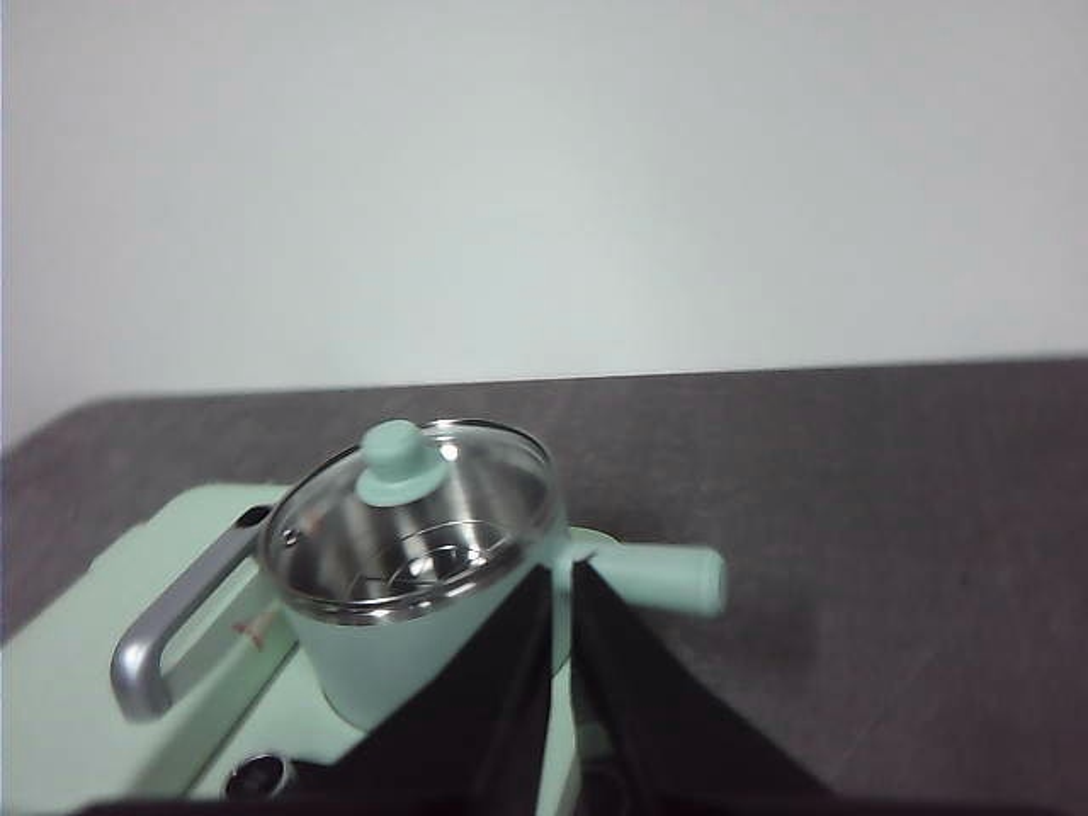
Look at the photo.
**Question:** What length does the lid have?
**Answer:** 152 mm.

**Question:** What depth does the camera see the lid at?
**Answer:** Depth: 459 mm.

